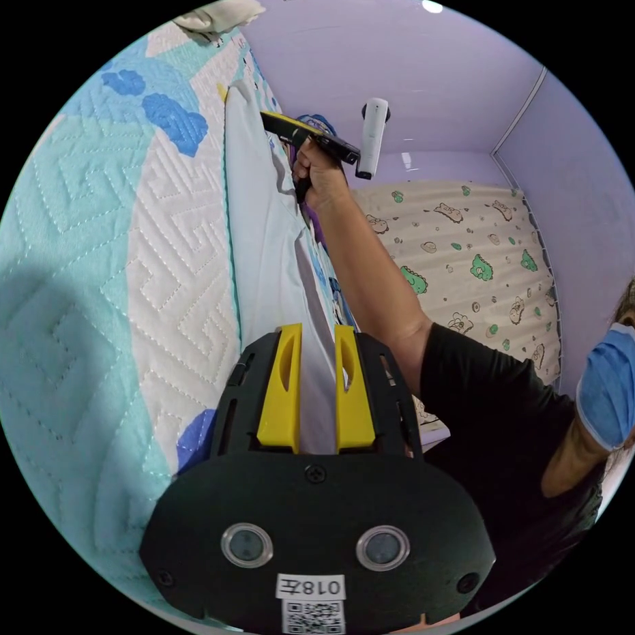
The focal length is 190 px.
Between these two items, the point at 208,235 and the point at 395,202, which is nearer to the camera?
the point at 208,235

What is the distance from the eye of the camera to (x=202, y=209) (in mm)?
127

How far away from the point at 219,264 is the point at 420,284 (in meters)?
1.591

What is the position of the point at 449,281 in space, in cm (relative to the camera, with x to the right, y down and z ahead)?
(111.0, -31.5, 137.2)

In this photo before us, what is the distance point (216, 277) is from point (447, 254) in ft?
5.836

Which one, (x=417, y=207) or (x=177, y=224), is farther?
(x=417, y=207)

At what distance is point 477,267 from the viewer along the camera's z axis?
51.71 inches

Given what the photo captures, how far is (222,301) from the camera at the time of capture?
143 mm

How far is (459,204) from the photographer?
4.388ft

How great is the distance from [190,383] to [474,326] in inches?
74.71

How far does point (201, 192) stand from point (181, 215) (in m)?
0.045

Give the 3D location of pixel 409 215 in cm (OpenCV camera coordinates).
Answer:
(80.4, -90.9, 144.2)

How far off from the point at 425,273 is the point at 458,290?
335 millimetres

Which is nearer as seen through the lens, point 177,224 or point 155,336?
point 155,336

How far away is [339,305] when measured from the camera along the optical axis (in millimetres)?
1098

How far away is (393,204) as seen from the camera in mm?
1478

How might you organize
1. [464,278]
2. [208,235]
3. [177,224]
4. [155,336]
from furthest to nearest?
[464,278] > [208,235] > [177,224] > [155,336]

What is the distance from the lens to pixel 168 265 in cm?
8.9

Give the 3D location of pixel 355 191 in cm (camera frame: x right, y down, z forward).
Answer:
(34.7, -117.1, 154.2)

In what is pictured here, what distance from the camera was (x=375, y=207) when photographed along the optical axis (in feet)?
4.976

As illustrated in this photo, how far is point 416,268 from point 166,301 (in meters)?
1.650

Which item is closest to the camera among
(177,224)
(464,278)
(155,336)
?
(155,336)

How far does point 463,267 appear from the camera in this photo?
52.77 inches
